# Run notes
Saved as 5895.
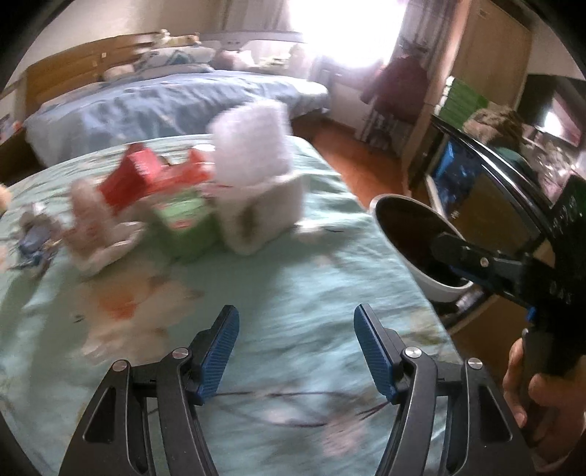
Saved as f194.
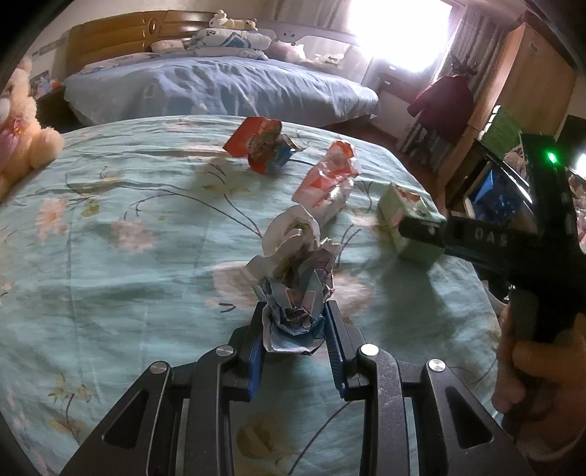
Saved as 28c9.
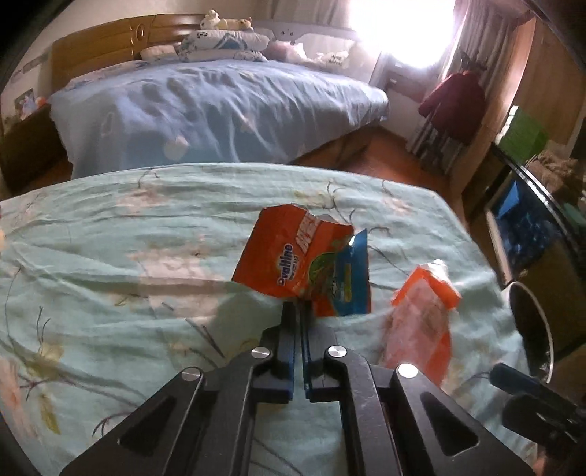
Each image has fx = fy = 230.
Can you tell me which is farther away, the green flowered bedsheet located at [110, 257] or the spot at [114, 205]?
spot at [114, 205]

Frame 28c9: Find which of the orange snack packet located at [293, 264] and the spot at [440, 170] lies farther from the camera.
spot at [440, 170]

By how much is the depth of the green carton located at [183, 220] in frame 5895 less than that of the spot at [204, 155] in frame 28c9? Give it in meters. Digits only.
0.114

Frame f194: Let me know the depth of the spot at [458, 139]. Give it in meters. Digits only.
1.528

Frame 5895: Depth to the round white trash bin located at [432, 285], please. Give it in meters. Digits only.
0.246

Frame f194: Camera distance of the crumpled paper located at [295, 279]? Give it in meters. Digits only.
0.100

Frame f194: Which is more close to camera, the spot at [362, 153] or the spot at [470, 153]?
spot at [362, 153]

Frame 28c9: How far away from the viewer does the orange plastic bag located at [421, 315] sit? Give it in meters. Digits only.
0.099

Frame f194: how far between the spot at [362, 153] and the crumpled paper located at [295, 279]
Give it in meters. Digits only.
0.314

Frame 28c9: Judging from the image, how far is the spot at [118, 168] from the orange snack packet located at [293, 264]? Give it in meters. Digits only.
0.237

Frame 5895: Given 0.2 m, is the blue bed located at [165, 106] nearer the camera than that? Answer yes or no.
no

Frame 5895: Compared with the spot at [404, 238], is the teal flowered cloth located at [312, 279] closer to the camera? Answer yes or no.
yes

